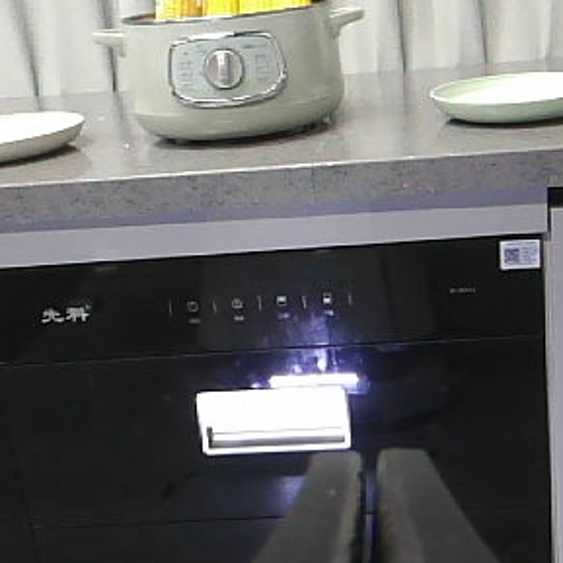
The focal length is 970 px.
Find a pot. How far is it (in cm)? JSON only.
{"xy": [248, 73], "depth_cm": 100.7}
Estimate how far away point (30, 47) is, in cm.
158.0
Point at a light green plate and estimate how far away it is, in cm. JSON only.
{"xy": [460, 106], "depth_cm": 102.9}
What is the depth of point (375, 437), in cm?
105.5
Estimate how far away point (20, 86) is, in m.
1.588
